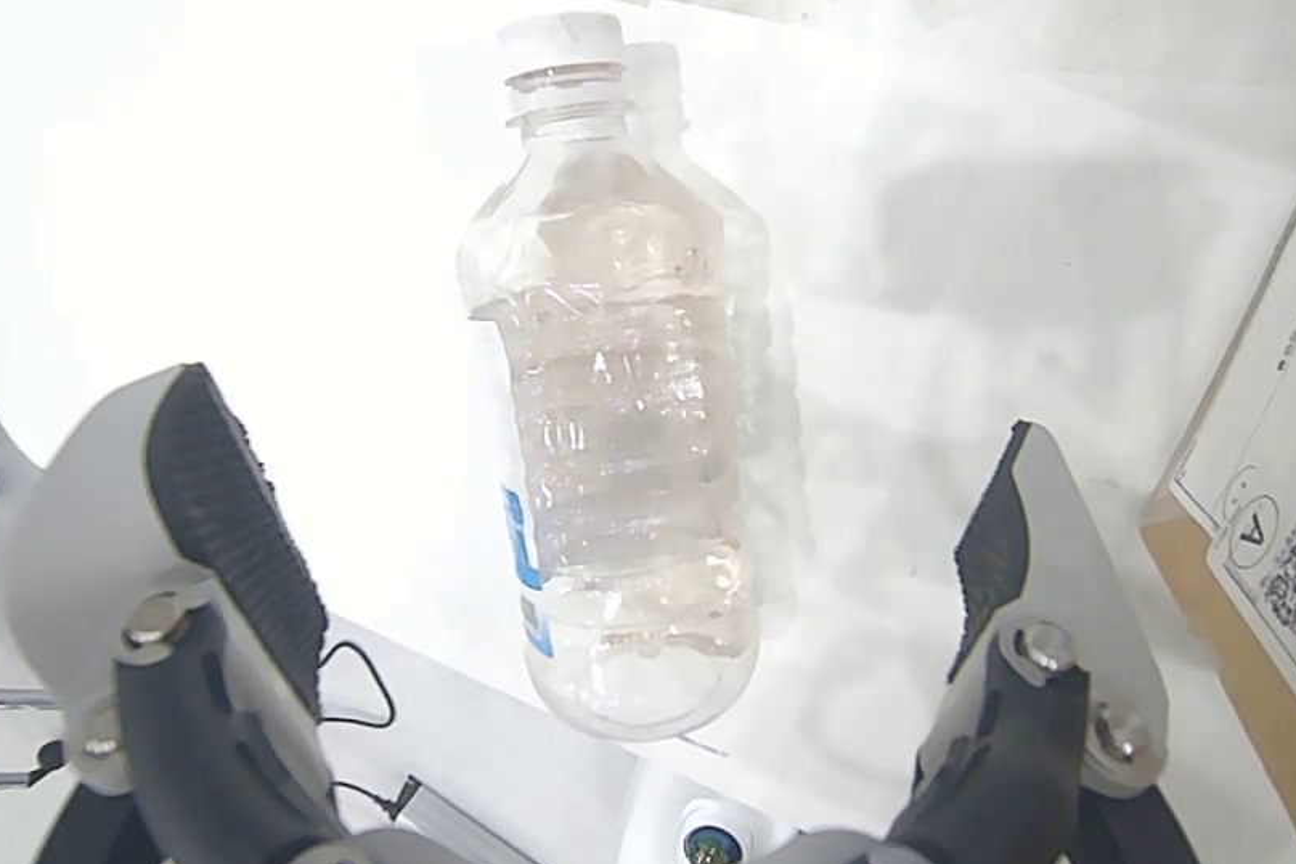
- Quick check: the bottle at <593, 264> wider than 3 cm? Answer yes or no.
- yes
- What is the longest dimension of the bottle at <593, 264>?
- about 17.7 cm
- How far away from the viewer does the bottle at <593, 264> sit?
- about 17.0 cm
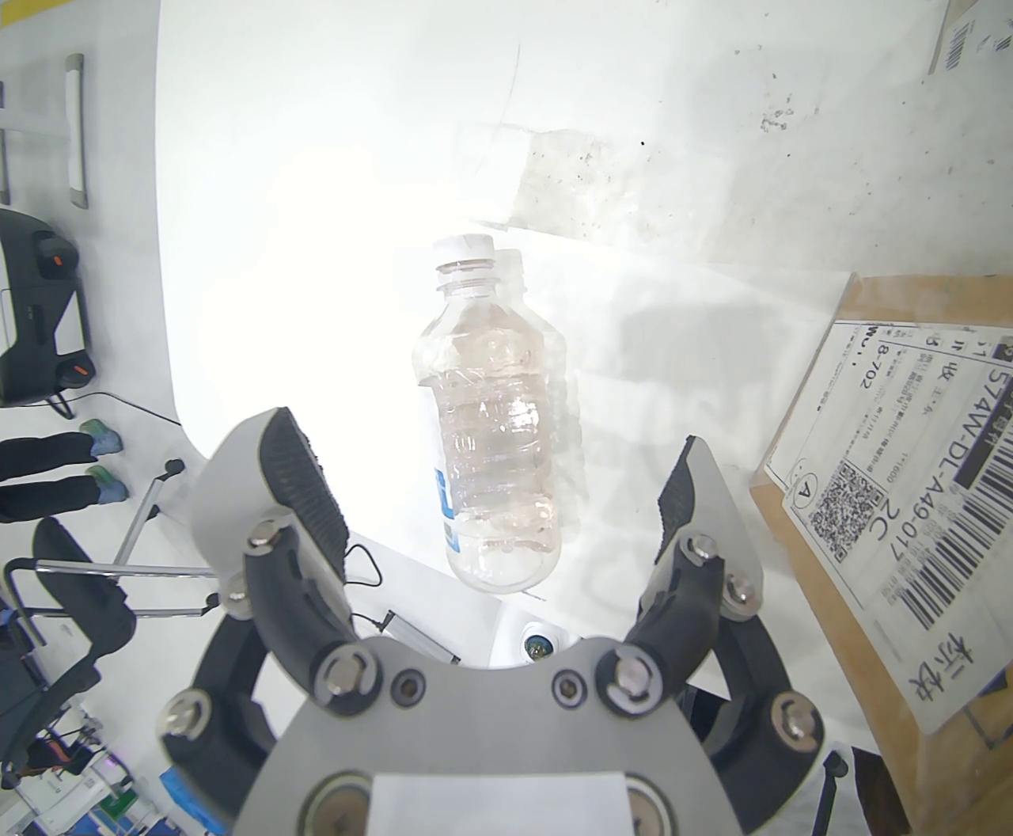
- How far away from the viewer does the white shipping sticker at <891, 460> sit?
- about 10.4 cm
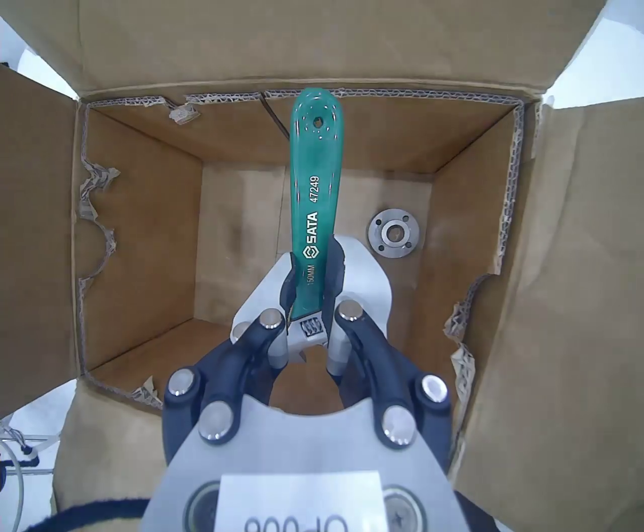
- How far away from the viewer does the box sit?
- about 11.5 cm
